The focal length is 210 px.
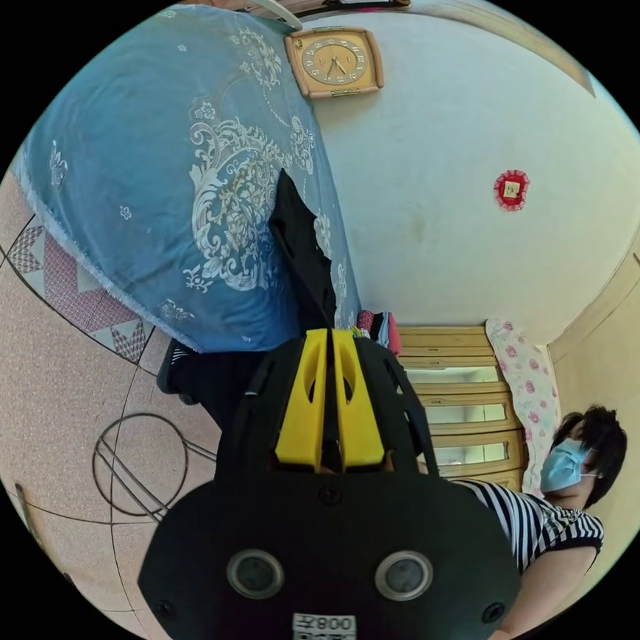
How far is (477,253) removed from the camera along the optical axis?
1197mm

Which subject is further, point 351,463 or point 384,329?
point 384,329

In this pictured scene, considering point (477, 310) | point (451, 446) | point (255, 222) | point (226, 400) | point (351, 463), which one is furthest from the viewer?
point (477, 310)

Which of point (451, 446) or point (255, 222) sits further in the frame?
point (451, 446)

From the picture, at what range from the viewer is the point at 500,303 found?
1.52 m

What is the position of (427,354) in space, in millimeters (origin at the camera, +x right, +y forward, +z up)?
(1057, 1840, -328)

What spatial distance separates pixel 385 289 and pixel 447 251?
60.4 cm

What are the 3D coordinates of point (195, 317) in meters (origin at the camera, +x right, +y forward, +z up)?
(-0.265, 0.397, 0.010)

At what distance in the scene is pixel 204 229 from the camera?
265 mm

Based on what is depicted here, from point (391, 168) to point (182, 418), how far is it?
155.1 cm

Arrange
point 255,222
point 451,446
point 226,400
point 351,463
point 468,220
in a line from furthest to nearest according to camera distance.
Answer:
point 451,446 > point 468,220 > point 226,400 > point 255,222 > point 351,463

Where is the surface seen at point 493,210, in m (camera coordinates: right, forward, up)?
(1.044, 0.896, 0.709)

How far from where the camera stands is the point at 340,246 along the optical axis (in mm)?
1173

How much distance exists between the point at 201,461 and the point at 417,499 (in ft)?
3.56

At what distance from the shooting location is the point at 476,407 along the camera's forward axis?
1.46 m

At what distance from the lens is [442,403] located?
1.57 meters

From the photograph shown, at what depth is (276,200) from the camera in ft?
1.55

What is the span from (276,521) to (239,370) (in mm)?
542

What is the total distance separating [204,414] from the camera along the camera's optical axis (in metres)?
0.80

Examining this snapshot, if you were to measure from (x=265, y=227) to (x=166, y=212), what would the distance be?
251mm

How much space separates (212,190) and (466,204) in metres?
1.33

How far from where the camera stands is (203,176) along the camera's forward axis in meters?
0.25

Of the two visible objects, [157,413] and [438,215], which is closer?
[157,413]
